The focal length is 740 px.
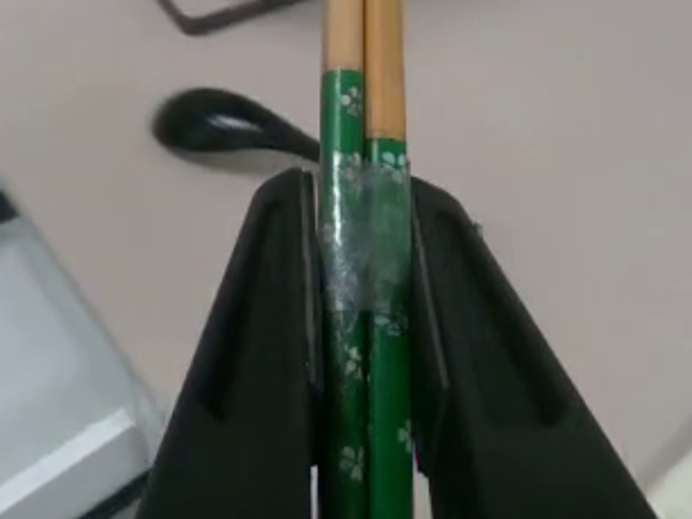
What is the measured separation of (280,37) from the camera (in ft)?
1.46

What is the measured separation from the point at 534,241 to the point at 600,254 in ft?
0.12

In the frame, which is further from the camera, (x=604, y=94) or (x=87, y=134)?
(x=604, y=94)

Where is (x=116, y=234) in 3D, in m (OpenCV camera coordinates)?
(-0.108, -0.012, 0.342)

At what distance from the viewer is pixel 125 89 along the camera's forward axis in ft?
1.29

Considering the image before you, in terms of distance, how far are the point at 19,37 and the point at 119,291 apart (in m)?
0.17

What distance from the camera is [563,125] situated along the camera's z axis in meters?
0.47

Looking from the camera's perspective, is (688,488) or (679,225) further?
(679,225)

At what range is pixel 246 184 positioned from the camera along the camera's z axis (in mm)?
377

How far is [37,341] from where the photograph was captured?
718 mm

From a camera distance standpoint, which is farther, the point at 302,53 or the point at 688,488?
the point at 302,53

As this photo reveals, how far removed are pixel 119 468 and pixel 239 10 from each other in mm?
346

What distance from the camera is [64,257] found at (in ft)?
1.08

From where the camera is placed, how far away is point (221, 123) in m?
0.35

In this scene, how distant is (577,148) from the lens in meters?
0.46

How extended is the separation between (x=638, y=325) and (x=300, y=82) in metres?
0.23

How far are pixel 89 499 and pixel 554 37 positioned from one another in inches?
18.88

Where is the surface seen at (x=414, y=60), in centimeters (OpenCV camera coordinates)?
(4.3, -12.8, 46.8)

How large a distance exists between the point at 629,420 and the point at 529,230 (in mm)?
110

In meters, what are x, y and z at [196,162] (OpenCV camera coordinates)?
(-0.078, -0.051, 0.376)

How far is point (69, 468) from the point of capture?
0.50m
